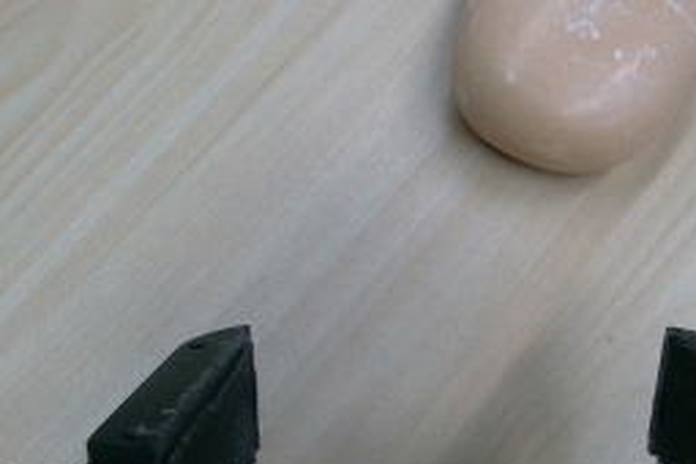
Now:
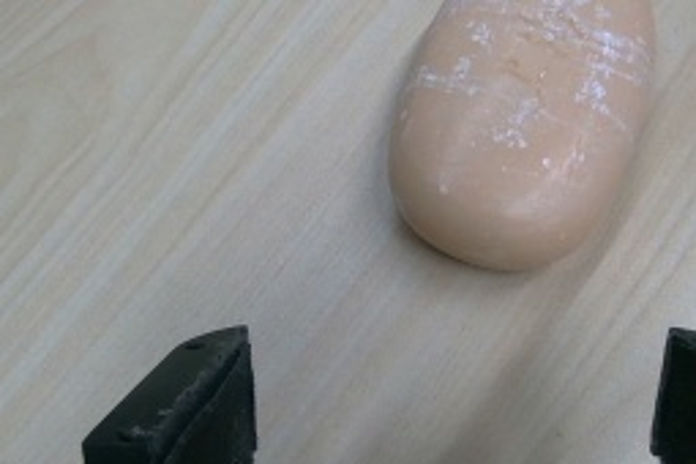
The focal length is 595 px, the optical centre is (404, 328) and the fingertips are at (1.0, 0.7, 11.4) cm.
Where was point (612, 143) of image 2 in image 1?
[684, 43]
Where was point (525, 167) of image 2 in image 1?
[597, 58]
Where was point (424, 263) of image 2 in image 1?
[479, 162]
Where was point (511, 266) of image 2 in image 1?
[572, 165]
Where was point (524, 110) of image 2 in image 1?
[598, 1]
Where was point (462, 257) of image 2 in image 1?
[520, 155]
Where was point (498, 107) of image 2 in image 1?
out of view
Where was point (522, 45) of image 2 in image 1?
out of view
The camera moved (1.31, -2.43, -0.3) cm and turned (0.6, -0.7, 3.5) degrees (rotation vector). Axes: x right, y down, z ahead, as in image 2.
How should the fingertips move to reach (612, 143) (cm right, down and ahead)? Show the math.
In image 1: (684, 43)
Lens distortion: small
Without the rotation = (684, 43) rotated by (-0.6, 0.7, -3.5) degrees = (674, 32)
Parallax in y = 32 - 143 = -111 px
Pixels from centre = 32 - 328 = -296 px
Depth = (focal length · move down - pixels from centre · move ahead) / parallax = (595 · (-2.43) - (-296) · (-0.3)) / (-111) = (-1445.85 - 88.8) / (-111) = -1534.65 / (-111) = 13.8 cm
Right of the camera = (x - centre x) · depth / focal length = (612 - 404) · 13.8 / 595 = 4.8 cm
Down from the camera = (y - centre y) · depth / focal length = (143 - 328) · 13.8 / 595 = -4.3 cm
From the fingertips = (right, down, depth) - fingertips = (4.8, -4.3, 13.8) - (1.0, 0.7, 11.4) = (3.8, -5.0, 2.4) cm
Between the fingers? no
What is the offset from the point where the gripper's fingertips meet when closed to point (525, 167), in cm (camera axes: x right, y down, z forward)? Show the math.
In image 1: (597, 58)
Lens distortion: small
Without the rotation = (597, 58) rotated by (-0.6, 0.7, -3.5) degrees = (587, 53)
Parallax in y = 53 - 167 = -114 px
Pixels from centre = 53 - 328 = -275 px
Depth = (focal length · move down - pixels from centre · move ahead) / parallax = (595 · (-2.43) - (-275) · (-0.3)) / (-114) = (-1445.85 - 82.5) / (-114) = -1528.35 / (-114) = 13.4 cm
Right of the camera = (x - centre x) · depth / focal length = (525 - 404) · 13.4 / 595 = 2.7 cm
Down from the camera = (y - centre y) · depth / focal length = (167 - 328) · 13.4 / 595 = -3.6 cm
From the fingertips = (right, down, depth) - fingertips = (2.7, -3.6, 13.4) - (1.0, 0.7, 11.4) = (1.7, -4.3, 2.0) cm
Between the fingers? no
